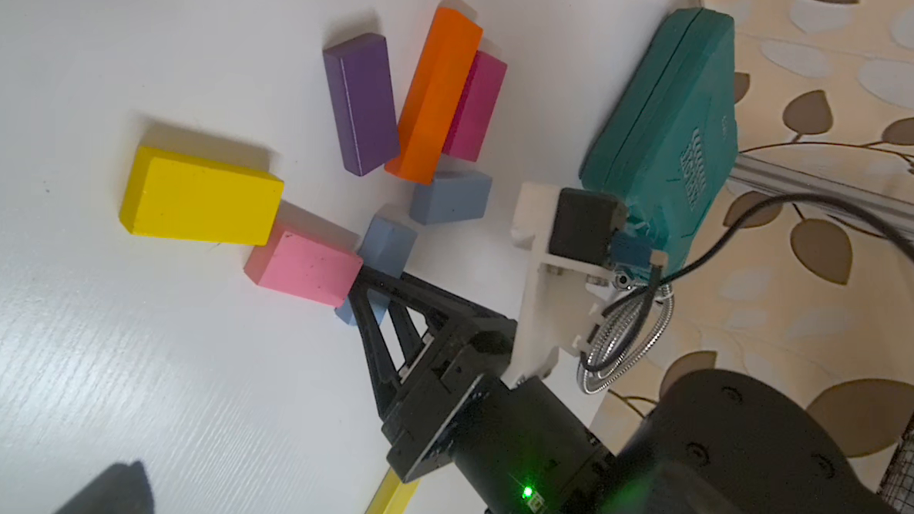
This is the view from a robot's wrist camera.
> Across, is the small yellow block near (187, 199) bigger than 2 centimeters?
A: No
B: Yes
B
> Across, is the purple block near (357, 64) bigger than 7 centimeters?
A: Yes
B: No
B
> Guess the length of the purple block near (357, 64).
A: 10.4 centimeters
B: 6.1 centimeters
C: 17.7 centimeters
B
> Of the small yellow block near (187, 199) and the purple block near (357, 64), which is a longer way from the camera?
A: the purple block
B: the small yellow block
A
